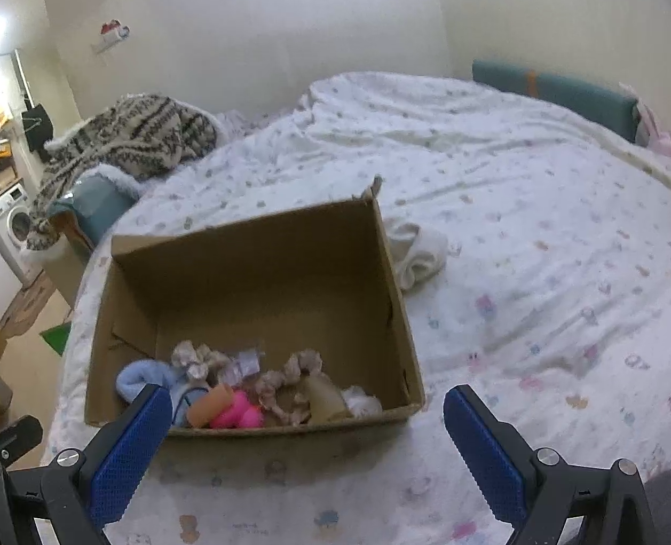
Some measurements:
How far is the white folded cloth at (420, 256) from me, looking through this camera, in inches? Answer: It's 14.5 inches away.
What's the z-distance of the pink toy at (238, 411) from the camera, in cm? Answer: Approximately 26.4 centimetres.
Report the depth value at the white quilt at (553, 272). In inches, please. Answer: Maybe 13.9 inches.
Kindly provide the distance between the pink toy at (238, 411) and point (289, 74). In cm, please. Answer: I get 165.6 centimetres.
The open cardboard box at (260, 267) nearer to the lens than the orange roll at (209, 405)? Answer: no
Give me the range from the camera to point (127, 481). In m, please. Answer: 0.063 metres from the camera.
